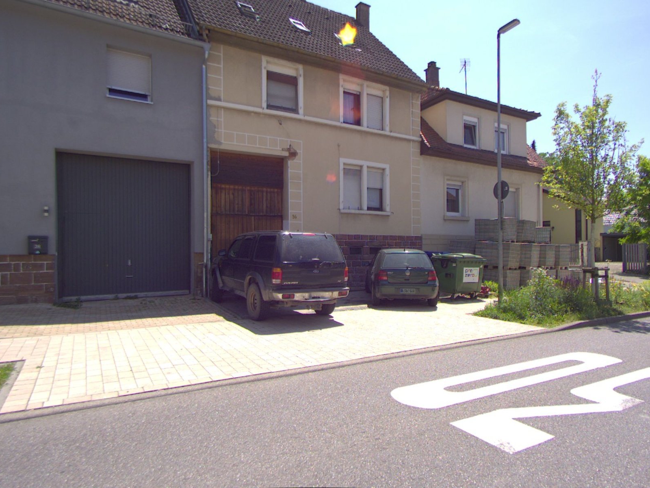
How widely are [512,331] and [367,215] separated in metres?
7.77

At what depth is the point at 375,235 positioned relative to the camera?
14438 millimetres

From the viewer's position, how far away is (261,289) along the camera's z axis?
7700 millimetres

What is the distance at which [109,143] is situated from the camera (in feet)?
32.6

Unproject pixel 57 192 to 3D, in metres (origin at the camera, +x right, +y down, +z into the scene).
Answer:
(-6.65, -1.24, 9.82)

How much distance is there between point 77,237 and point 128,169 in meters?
2.14

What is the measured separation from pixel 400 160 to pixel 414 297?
19.2 feet

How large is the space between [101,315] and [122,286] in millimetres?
2819

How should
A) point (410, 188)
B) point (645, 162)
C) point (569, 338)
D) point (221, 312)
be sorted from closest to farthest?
1. point (569, 338)
2. point (221, 312)
3. point (410, 188)
4. point (645, 162)

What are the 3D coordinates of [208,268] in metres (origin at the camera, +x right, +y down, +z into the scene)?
(-3.19, 0.65, 10.88)

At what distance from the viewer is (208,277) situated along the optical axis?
11.8m

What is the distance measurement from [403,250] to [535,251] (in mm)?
4667

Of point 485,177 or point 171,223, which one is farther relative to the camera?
point 485,177

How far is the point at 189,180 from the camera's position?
11.2 m

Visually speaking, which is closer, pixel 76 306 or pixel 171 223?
pixel 76 306

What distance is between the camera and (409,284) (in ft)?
33.0

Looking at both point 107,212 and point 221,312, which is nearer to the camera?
point 221,312

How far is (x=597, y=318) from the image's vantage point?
28.4 ft

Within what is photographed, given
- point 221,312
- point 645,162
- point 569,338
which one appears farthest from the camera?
point 645,162

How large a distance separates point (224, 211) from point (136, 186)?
2.49 m

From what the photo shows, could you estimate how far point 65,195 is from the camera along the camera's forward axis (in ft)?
32.5

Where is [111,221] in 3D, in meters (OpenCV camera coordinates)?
(-5.64, -0.57, 10.43)

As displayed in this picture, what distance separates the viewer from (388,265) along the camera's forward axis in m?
10.0
